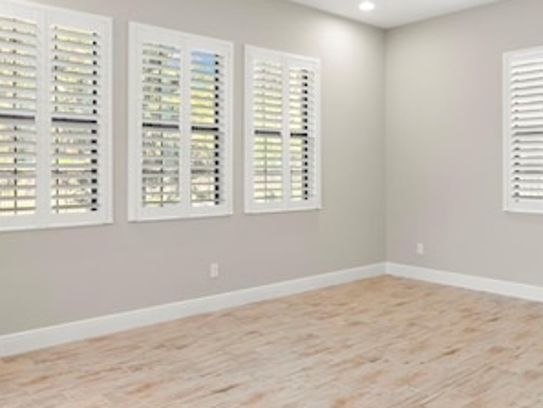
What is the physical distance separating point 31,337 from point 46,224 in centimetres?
82

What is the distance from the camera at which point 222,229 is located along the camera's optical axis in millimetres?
5066

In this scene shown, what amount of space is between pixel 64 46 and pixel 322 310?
3147mm

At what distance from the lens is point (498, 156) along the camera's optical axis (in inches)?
214

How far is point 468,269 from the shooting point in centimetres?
576

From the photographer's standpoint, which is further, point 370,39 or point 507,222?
point 370,39

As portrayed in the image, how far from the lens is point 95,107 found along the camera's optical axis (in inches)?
165

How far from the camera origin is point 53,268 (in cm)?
410

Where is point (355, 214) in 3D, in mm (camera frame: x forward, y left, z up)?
(6289, -1012, -114)

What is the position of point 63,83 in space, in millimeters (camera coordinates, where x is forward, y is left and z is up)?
(4024, 1553, 918)

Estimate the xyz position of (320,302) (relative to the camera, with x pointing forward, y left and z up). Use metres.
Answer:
(5.29, -0.50, -0.96)

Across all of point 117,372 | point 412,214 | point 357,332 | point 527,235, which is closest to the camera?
point 117,372

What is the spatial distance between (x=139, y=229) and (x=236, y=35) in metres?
2.07

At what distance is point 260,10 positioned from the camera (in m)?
5.27

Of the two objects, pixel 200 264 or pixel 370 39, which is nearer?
pixel 200 264

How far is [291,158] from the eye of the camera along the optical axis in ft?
18.4

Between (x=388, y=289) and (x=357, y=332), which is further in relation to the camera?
(x=388, y=289)

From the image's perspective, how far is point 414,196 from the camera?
247 inches

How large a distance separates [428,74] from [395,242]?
6.81 ft

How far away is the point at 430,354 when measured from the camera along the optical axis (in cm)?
381

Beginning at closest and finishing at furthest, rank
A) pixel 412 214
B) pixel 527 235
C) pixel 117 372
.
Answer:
pixel 117 372 < pixel 527 235 < pixel 412 214

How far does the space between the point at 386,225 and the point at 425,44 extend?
2258 mm

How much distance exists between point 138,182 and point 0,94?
3.92ft
